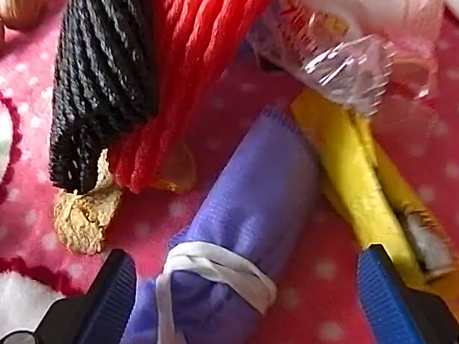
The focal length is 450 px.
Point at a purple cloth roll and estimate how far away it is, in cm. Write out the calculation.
Pixel: (238, 231)
Edges: (184, 229), (276, 295)
Size in pixels = √((276 − 184)² + (295 − 229)²) = 113 px
Physical size ≈ 3.6 cm
Distance from the camera = focal length × physical size / size in pixels = 450 × 3.6 / 113 = 14.3 cm
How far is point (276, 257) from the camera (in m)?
0.140
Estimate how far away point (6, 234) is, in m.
0.177
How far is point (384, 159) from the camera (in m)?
0.148
